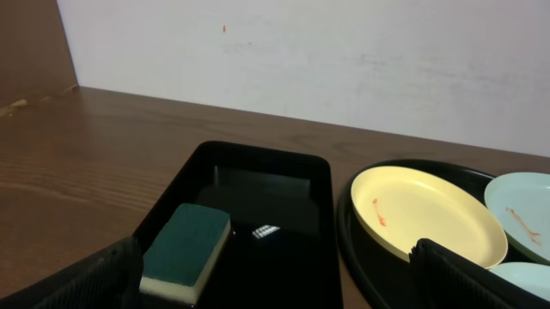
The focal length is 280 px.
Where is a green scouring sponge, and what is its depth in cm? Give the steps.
Position in the image: (180, 257)
Endpoints: (155, 238), (213, 266)
Apparent size = sqrt((213 - 155)**2 + (266 - 238)**2) = 64 px
Actual size ~ 6.1 cm
Depth = focal length * actual size / apparent size = 280 * 6.1 / 64 = 26.7 cm
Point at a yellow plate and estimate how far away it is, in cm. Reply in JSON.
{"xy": [411, 206], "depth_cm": 38.6}
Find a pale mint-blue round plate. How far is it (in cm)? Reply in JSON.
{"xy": [518, 190], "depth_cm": 42.0}
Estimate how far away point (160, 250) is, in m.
0.25
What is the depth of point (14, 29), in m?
0.51
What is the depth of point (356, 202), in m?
0.37
